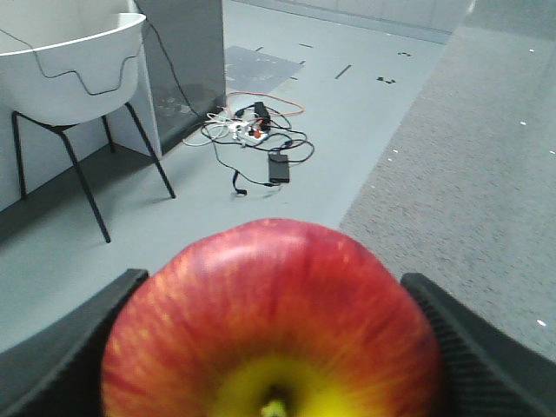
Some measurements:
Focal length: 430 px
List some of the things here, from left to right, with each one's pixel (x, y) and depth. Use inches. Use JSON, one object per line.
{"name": "white chair", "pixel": [56, 79], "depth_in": 53.1}
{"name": "white power strip", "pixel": [241, 130], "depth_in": 92.4}
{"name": "black power adapter", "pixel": [263, 117], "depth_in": 92.7}
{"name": "black power adapter", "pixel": [278, 163], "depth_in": 83.8}

